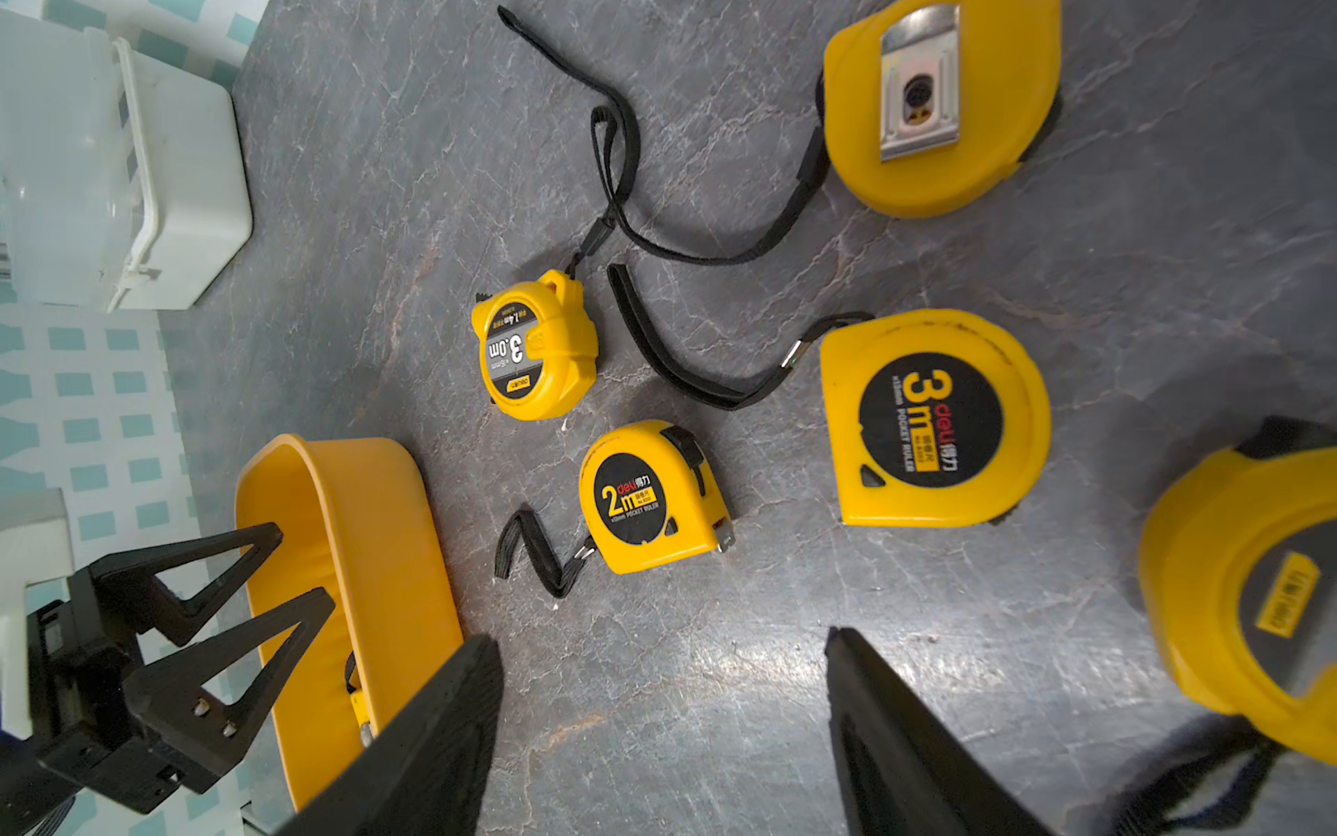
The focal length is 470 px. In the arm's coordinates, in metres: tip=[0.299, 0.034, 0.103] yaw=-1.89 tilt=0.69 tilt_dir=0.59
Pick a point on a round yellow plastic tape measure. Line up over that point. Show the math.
Round yellow plastic tape measure: at (531, 326)
Where the gripper would land: (803, 534)
Offset right in the image: about -0.109 m
Offset up in the image: about 0.075 m
Image right, in the arm's axes = (cos(yaw), sin(yaw)) = (cos(-1.89), sin(-1.89)) = (-0.314, -0.949)
Image up, in the arm's axes = (-sin(yaw), cos(yaw)) = (0.949, -0.314)
Move = offset right * image right + offset up * image up = -0.109 * (-0.314, -0.949) + 0.075 * (0.949, -0.314) = (0.105, 0.080) m
Goal = tip + move = (0.299, 0.034) + (0.105, 0.080) = (0.404, 0.114) m
Length of the move = sqrt(0.105^2 + 0.080^2) = 0.132 m
Lined up before moving (within 0.02 m)? 0.132 >= 0.02, so no
